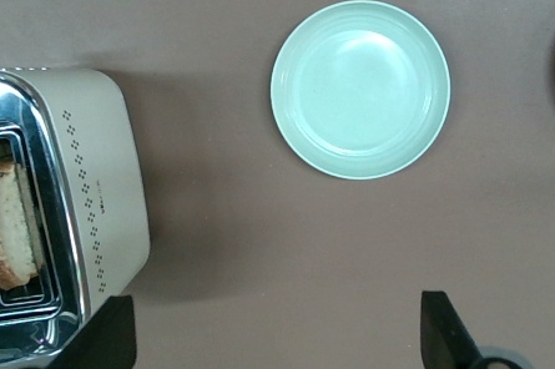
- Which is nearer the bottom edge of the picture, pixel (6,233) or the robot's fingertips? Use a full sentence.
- The robot's fingertips are closer to the bottom edge than pixel (6,233).
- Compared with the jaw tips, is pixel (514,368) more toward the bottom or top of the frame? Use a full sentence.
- Pixel (514,368) is closer to the bottom edge than the jaw tips.
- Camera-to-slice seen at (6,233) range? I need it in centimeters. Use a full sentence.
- In this image, the depth of the slice seen at (6,233) is roughly 36.9 cm.
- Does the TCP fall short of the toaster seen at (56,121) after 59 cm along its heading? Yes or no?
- No
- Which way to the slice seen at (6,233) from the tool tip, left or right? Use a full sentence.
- The slice seen at (6,233) is positioned to the gripper's left.
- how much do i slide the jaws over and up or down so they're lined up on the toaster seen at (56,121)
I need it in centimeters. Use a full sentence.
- You point straight at the toaster seen at (56,121) after moving 20.3 cm to the left and 4.1 cm up.
